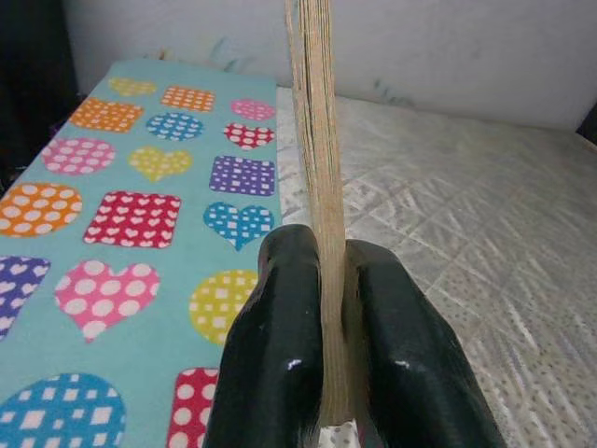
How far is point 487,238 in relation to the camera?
2.617 ft

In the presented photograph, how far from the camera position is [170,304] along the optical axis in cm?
51.9

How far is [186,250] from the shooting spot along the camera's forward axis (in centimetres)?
60.3

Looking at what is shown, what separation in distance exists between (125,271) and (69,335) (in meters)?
0.115

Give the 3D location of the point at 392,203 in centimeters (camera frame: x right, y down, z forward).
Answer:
(19.8, -4.1, 82.9)

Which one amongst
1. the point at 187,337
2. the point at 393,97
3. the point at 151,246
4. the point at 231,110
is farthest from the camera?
the point at 393,97

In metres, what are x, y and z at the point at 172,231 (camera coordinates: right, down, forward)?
(-0.215, 0.014, 0.630)

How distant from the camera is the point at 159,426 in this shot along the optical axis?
40.1 centimetres

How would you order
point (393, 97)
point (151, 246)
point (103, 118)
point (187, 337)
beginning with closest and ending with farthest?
point (187, 337) → point (151, 246) → point (103, 118) → point (393, 97)

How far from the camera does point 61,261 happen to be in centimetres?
53.9

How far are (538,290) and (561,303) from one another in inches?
1.58

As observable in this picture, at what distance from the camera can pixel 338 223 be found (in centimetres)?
9.4

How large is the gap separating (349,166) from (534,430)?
622 mm

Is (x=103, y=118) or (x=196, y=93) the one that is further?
(x=196, y=93)

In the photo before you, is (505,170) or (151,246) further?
(505,170)

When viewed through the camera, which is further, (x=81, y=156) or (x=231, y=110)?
(x=231, y=110)

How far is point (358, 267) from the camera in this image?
3.05 inches

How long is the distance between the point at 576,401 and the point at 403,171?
23.14 inches

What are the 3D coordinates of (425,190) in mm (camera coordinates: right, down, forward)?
(296, -76, 903)

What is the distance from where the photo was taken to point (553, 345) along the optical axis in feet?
1.963

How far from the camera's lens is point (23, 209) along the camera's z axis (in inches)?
23.63

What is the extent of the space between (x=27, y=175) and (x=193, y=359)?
47.1 centimetres

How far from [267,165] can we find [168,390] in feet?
1.739
